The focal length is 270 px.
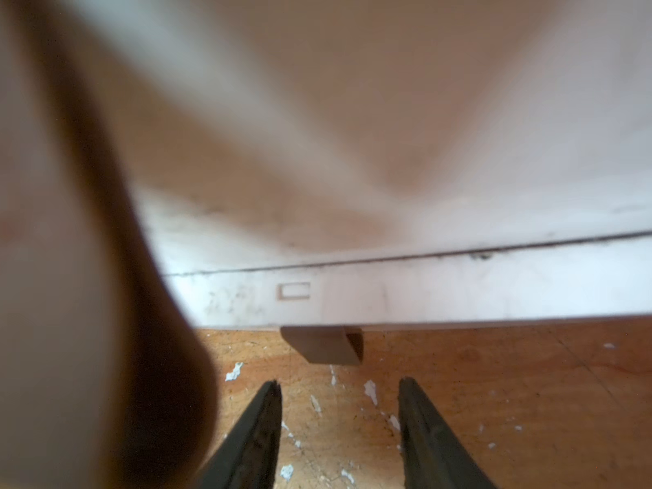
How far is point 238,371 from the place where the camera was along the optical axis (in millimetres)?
151

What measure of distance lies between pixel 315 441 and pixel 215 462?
0.079m

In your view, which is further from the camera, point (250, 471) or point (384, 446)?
point (384, 446)

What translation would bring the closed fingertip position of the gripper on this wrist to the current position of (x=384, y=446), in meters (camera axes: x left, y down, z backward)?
(-0.021, 0.034, -0.025)

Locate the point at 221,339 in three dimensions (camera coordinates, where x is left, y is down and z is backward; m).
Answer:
(0.059, 0.050, -0.159)

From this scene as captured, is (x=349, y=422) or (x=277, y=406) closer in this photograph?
(x=277, y=406)

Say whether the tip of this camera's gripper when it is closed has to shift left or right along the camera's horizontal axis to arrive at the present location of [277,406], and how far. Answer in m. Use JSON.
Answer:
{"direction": "left", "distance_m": 0.021}

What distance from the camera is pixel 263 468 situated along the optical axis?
79mm

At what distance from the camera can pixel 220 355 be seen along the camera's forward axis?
0.157 meters

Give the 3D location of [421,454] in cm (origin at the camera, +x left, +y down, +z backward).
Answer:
(-2.6, 5.2, -7.3)

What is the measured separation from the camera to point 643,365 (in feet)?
0.336

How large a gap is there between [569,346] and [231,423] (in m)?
0.160

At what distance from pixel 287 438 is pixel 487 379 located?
96 mm

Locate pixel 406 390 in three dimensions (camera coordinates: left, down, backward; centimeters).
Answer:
(-2.6, 4.3, -8.7)

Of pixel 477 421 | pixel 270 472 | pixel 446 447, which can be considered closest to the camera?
pixel 446 447

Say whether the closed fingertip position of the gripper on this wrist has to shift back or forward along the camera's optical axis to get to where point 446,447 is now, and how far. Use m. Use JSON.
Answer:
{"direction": "back", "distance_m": 0.032}

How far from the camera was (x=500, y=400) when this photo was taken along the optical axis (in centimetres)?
11.3

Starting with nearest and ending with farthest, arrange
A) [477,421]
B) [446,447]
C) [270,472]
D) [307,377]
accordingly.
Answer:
[446,447] → [270,472] → [477,421] → [307,377]

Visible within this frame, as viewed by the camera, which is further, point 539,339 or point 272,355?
point 272,355

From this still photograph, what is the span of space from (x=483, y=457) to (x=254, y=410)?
97 mm

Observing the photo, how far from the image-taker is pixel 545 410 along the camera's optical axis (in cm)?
10.8

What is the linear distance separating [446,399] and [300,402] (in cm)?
6.8

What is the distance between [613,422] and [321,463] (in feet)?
0.388

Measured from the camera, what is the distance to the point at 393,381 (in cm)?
12.7

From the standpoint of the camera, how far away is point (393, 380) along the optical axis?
127 millimetres

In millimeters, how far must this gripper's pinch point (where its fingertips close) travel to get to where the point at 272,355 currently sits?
62

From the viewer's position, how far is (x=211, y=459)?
2.59 inches
